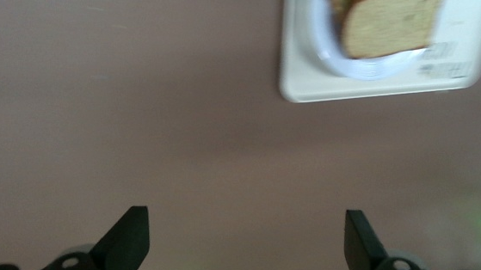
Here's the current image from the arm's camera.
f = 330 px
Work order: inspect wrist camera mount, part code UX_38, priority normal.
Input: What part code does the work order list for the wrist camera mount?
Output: The part code listed is UX_38.
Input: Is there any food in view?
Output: Yes, there is.
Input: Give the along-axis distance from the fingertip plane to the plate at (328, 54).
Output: I'd say 13.0 in.
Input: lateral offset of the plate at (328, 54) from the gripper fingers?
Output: 3.8 in right, approximately.
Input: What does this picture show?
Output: A gripper's two black fingers are over a plain brownish surface, with what looks like a slice of bread or cake on a pale round plate atop a white, rounded-corner object near the top right.
